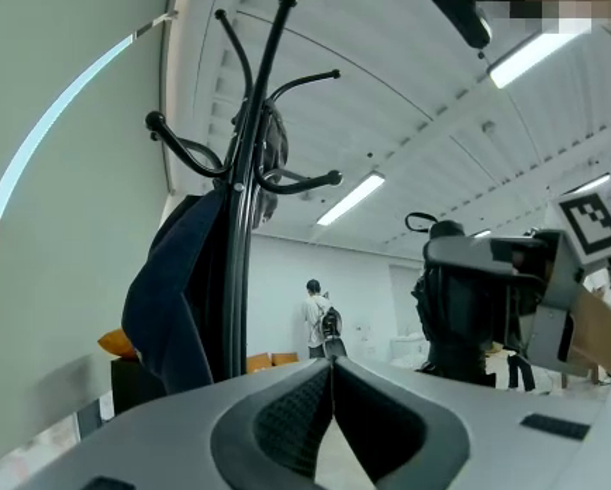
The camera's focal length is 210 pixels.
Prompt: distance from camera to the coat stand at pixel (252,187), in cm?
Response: 28.3 cm

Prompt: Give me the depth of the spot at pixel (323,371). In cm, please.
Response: 9.0 cm

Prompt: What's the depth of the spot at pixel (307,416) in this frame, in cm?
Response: 7.9 cm

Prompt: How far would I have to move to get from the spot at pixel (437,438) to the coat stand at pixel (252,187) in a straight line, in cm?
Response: 29.7 cm

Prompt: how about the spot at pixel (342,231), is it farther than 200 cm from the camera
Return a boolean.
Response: true

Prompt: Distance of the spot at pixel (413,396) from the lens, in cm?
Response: 5.8 cm

